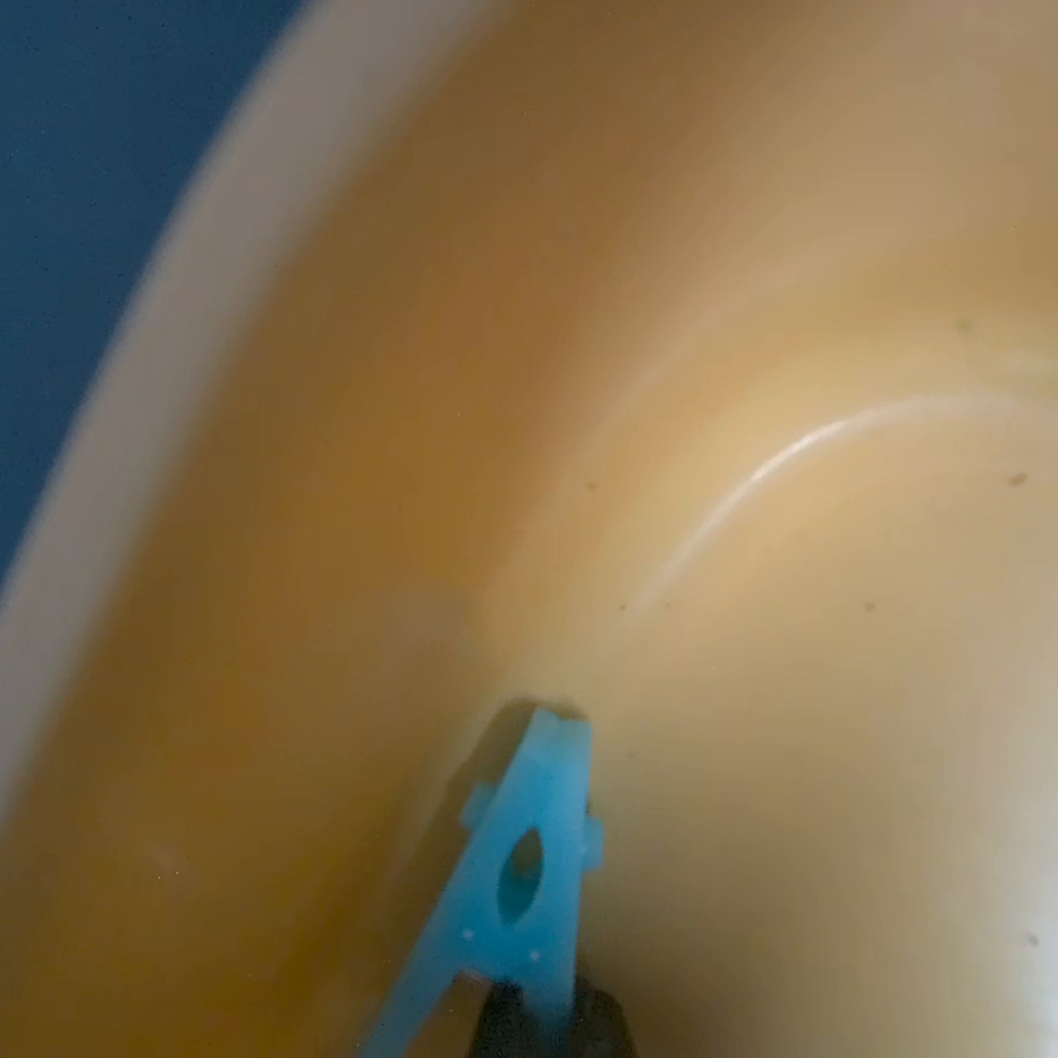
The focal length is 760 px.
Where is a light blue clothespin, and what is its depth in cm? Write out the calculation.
Pixel: (502, 923)
Edges: (433, 910), (574, 973)
Size in pixels = √((574 − 433)² + (973 − 910)²) = 154 px
True size ≈ 1.8 cm
Distance = focal length × true size ÷ size in pixels = 760 × 1.8 ÷ 154 = 8.9 cm
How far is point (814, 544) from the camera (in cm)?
7.9
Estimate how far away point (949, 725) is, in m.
0.08
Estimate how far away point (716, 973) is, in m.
0.09
